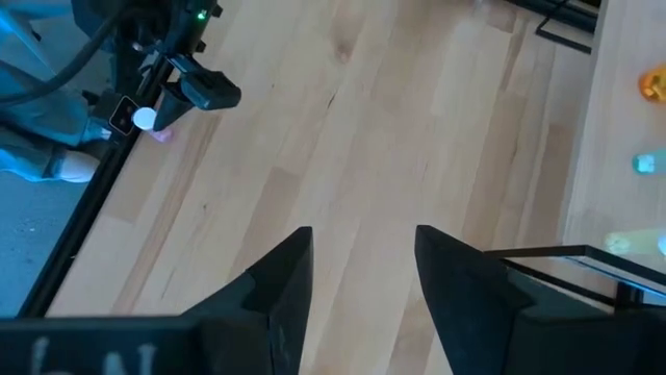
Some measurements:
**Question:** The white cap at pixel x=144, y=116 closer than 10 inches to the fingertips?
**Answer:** no

